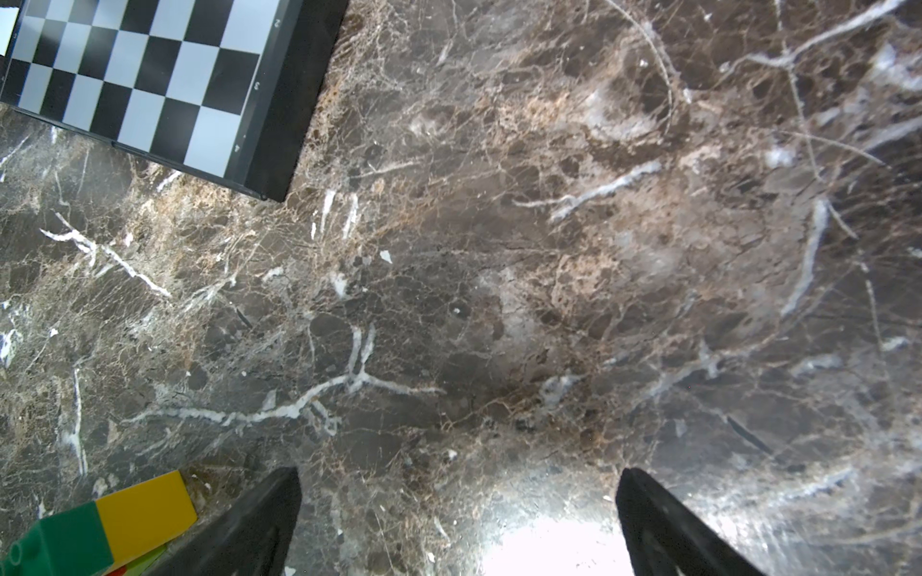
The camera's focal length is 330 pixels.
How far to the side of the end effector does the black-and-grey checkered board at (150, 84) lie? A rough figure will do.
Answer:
left 19 centimetres
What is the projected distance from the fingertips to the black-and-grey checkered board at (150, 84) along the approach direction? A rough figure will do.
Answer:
approximately 16 centimetres
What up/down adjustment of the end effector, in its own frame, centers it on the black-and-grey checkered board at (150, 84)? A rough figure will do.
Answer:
up 11 centimetres
